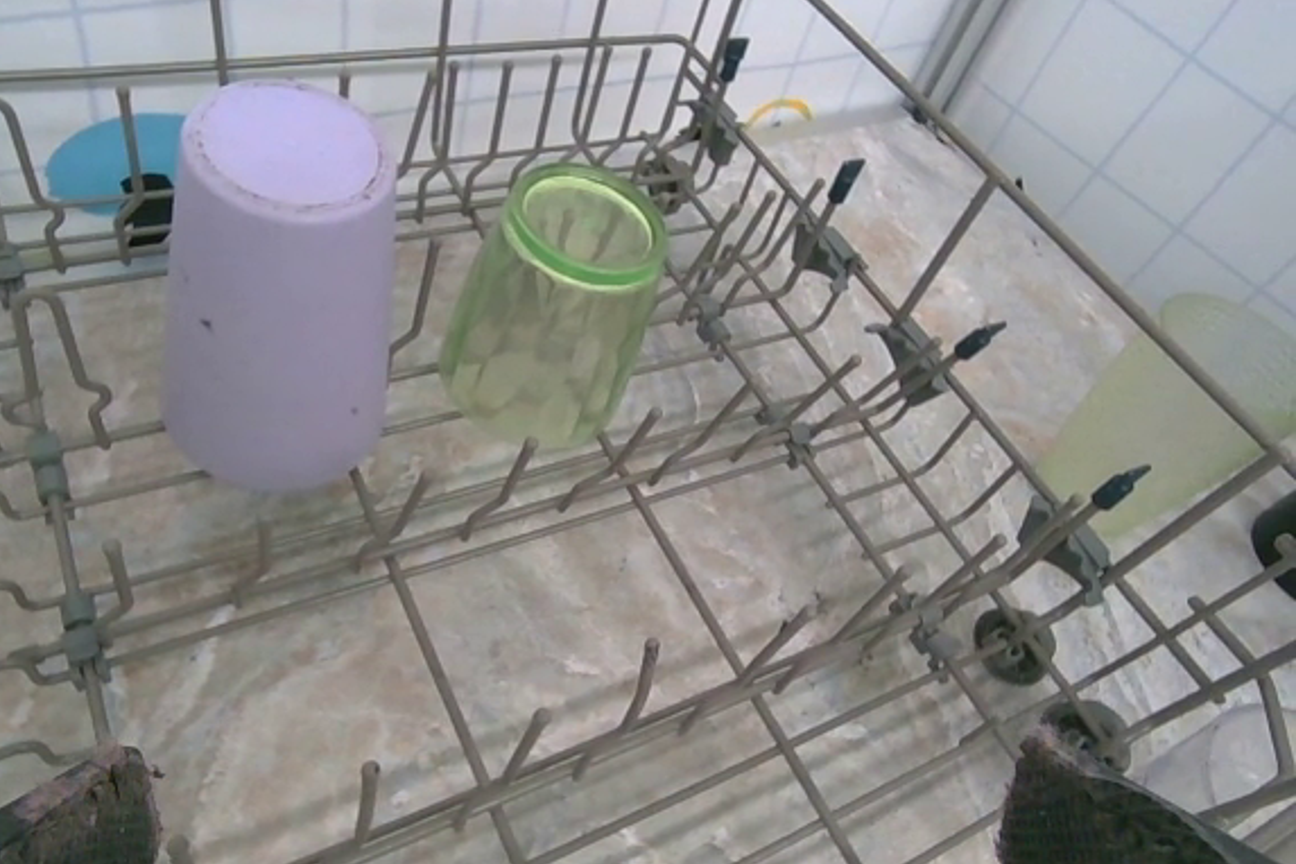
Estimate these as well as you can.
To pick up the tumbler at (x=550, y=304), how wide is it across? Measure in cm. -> 7.2 centimetres wide.
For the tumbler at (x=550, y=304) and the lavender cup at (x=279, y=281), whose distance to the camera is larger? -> The tumbler is farther.
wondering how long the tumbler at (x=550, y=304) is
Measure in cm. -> Best guess, 11.5 centimetres.
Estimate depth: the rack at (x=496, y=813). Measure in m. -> The camera is 0.295 metres from the rack at (x=496, y=813).
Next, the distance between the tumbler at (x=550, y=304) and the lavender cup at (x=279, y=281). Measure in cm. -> Around 9.8 centimetres, point to point.
